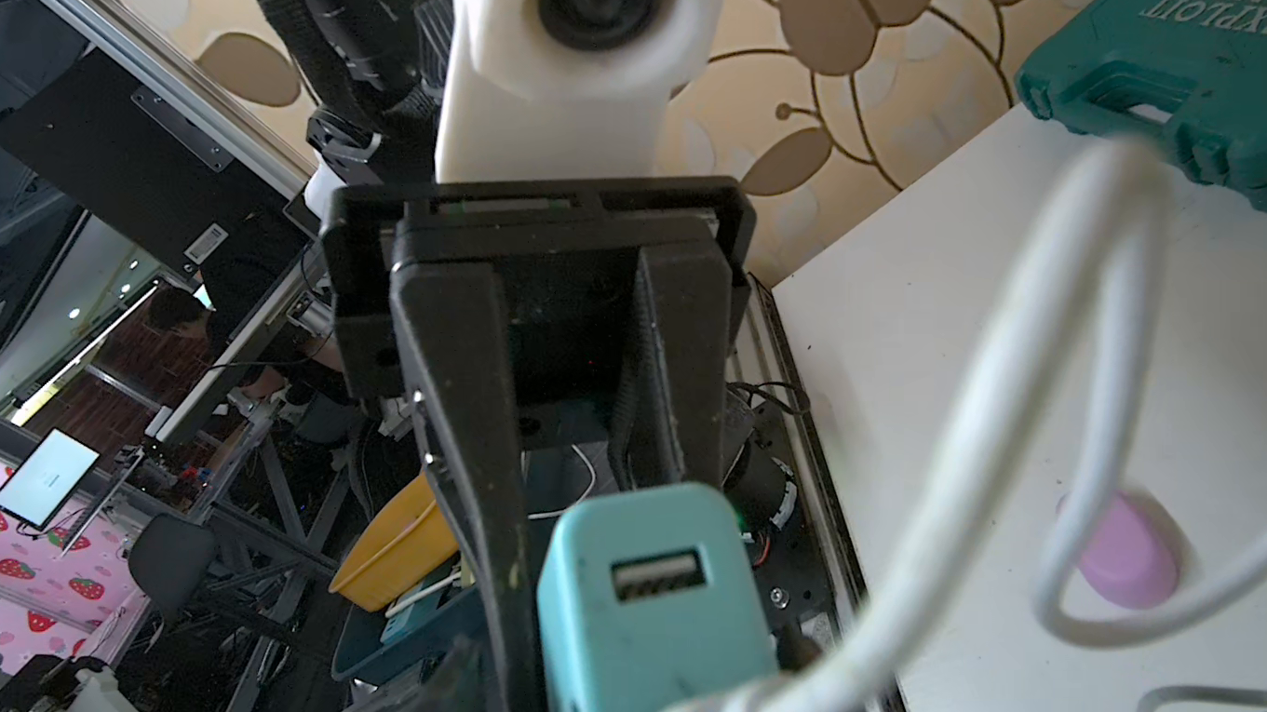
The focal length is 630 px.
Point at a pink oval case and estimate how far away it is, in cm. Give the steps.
Position in the image: (1125, 559)
Opposite edges: (1096, 591), (1158, 530)
Size in pixels = sqrt((1158 - 1096)**2 + (591 - 530)**2) = 87 px
Physical size ~ 4.3 cm
Distance from the camera = focal length * physical size / size in pixels = 630 * 4.3 / 87 = 31.1 cm
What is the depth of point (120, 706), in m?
0.750
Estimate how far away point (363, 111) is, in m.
0.190
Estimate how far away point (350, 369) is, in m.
0.158
